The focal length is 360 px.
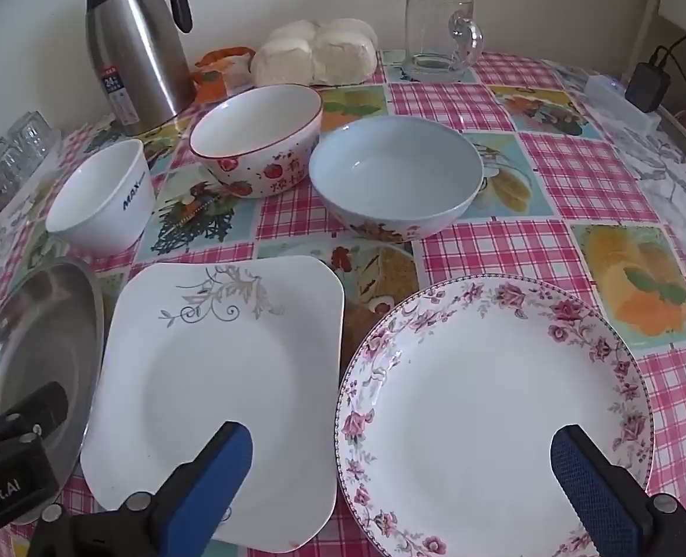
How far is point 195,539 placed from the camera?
2.55 inches

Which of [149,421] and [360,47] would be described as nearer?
[149,421]

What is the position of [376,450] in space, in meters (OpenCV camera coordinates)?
(0.015, 0.088, 0.170)

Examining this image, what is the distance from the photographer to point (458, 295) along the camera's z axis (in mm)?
201

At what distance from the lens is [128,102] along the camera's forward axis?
384mm

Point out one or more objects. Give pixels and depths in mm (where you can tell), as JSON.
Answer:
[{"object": "pale blue bowl", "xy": [398, 176], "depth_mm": 257}, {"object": "plain white bowl", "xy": [99, 200]}, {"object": "steel round dish", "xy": [34, 346]}, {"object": "strawberry bowl", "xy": [257, 141]}, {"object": "square white plate", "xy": [216, 376], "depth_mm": 210}, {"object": "steel thermos jug", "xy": [134, 41]}]

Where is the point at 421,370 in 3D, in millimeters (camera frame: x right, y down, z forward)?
(44, 52, 195)

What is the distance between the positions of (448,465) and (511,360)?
7.3 centimetres

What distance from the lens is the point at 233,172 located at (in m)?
0.257

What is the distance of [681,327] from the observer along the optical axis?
0.186 m

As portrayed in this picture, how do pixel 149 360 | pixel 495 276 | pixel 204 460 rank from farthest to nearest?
pixel 149 360, pixel 495 276, pixel 204 460

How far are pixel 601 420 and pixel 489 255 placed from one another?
13.7cm

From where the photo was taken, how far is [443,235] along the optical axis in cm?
25.7

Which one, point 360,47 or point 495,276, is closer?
point 495,276

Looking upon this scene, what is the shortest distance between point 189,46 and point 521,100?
0.522 metres

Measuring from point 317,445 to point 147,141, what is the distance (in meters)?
0.441

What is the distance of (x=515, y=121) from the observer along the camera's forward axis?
0.333 m

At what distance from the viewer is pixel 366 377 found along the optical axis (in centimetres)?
18.2
